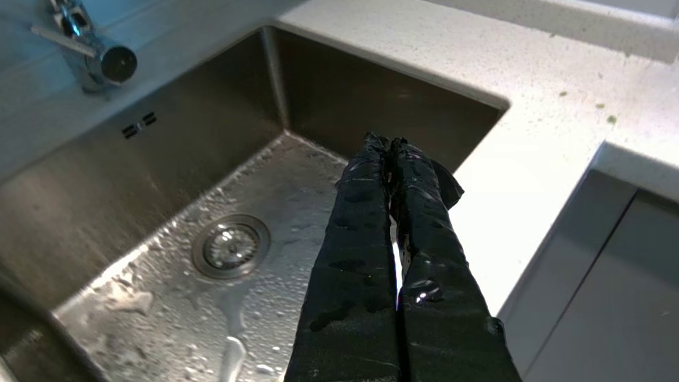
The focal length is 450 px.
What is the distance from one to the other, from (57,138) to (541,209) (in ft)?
1.755

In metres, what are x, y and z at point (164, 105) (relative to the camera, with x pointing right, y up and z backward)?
(-0.236, 0.115, -0.605)

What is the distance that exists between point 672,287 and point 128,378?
0.646 m

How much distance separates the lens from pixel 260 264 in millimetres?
630

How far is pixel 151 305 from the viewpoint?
598mm

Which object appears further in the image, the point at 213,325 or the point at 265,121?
the point at 265,121

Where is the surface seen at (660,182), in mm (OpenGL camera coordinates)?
(314, 8, -430)

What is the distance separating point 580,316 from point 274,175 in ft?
1.670

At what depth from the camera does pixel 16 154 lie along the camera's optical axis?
511 mm

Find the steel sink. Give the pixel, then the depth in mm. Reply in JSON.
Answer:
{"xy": [188, 214], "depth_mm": 699}

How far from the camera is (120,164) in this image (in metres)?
0.588

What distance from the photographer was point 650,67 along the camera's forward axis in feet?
1.698

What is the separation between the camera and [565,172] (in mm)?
417

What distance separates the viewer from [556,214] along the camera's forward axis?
0.386m

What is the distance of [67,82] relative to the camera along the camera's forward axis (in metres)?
0.586

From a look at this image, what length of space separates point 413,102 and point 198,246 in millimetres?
370

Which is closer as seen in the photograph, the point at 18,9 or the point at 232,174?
the point at 18,9

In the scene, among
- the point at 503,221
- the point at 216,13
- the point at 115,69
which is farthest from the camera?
the point at 216,13
